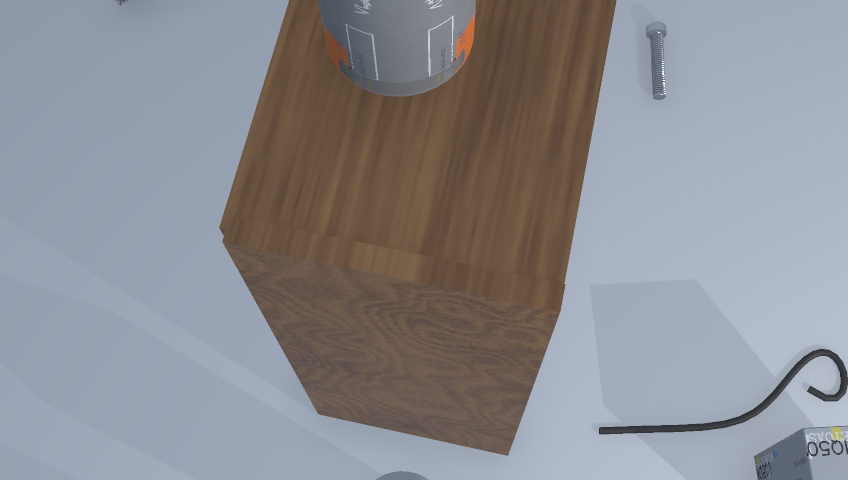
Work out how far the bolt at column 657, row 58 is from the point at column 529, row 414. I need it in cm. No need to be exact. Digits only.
35

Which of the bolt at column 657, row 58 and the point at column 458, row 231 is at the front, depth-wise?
point at column 458, row 231

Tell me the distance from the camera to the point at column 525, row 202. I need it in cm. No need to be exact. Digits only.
50

